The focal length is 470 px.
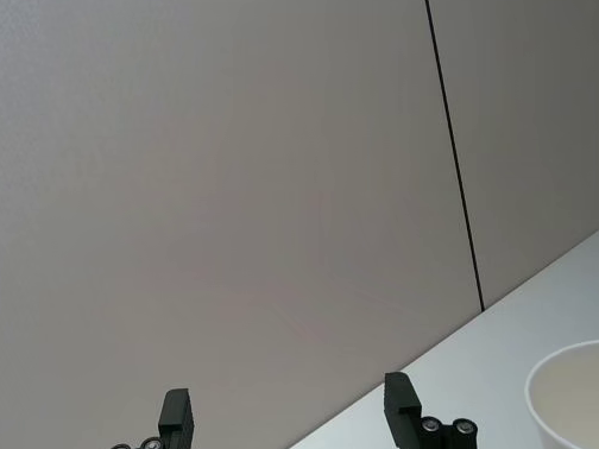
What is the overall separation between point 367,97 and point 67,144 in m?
0.242

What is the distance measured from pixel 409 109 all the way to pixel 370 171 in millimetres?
70

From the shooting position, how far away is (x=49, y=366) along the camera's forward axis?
28.3cm

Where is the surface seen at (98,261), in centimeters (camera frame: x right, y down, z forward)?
(-13.1, 2.4, 29.5)

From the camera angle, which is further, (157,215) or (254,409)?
(254,409)

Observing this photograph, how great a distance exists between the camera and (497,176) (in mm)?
507

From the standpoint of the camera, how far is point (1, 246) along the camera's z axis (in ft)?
0.866

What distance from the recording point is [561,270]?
558 millimetres

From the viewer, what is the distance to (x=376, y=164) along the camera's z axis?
415 millimetres

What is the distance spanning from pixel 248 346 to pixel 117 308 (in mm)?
108

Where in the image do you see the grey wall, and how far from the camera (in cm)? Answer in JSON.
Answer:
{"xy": [185, 176], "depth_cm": 32.3}

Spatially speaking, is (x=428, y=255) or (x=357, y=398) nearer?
(x=357, y=398)

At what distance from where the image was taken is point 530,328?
469mm

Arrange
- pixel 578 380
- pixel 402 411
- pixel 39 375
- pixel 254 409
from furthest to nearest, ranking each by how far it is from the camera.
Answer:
pixel 254 409 > pixel 39 375 > pixel 578 380 > pixel 402 411

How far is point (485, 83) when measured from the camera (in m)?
0.482

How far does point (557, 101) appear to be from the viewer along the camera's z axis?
0.551 m

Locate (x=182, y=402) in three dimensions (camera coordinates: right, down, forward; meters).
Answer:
(-0.042, 0.064, 0.165)

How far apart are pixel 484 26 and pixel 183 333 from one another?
0.405 metres
